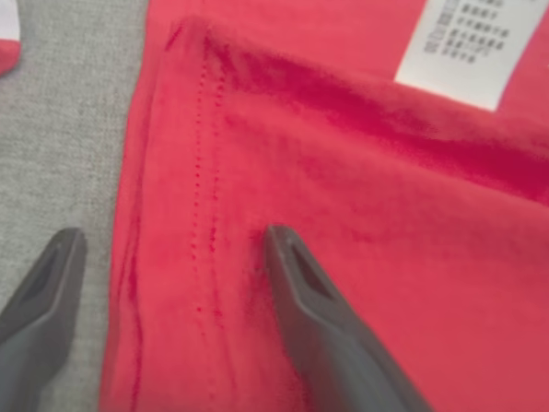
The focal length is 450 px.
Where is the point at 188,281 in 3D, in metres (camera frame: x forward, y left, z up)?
(0.090, 0.017, -0.015)

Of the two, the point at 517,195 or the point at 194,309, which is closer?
the point at 194,309

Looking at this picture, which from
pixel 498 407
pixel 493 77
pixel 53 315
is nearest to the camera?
pixel 53 315

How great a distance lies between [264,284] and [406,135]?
5.6cm

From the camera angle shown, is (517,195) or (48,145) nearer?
(48,145)

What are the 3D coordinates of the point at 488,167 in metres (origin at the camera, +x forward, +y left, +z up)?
(0.130, -0.054, 0.010)

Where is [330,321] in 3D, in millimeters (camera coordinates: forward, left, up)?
(79, -9, -19)

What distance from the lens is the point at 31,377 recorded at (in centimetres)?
6.9

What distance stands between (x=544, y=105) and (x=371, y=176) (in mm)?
78

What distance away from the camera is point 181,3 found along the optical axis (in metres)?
0.137

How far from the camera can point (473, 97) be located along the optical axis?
0.125m

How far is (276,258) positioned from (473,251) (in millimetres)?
48

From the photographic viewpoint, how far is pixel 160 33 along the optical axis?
0.415 feet

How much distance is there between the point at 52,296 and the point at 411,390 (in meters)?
0.058

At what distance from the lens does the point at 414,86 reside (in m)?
0.123

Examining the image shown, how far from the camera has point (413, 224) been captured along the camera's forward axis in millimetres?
112

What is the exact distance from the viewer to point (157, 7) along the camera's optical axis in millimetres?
132

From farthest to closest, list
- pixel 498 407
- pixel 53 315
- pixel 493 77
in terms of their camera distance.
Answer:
1. pixel 493 77
2. pixel 498 407
3. pixel 53 315

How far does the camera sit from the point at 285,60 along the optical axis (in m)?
0.117

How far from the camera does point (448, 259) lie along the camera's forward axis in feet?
0.366

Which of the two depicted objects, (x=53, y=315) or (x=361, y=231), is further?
(x=361, y=231)

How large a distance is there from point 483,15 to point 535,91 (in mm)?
60
